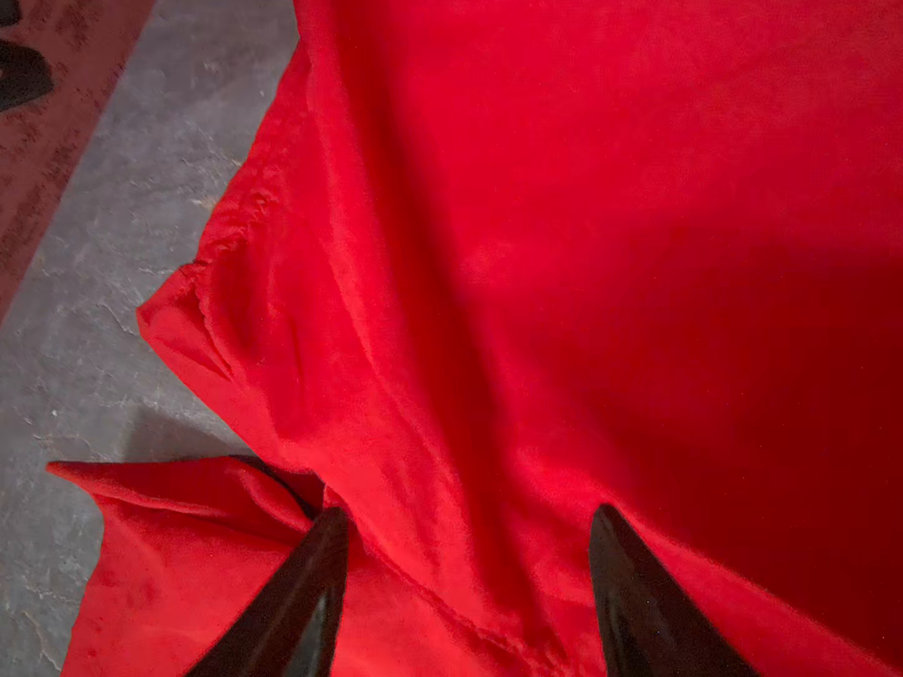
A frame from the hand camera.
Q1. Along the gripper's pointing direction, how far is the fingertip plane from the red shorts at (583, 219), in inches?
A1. 4.1

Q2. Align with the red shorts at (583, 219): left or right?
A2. right

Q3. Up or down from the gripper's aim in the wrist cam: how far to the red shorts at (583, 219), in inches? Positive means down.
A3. -1.4

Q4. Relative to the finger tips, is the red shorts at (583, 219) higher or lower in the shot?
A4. higher

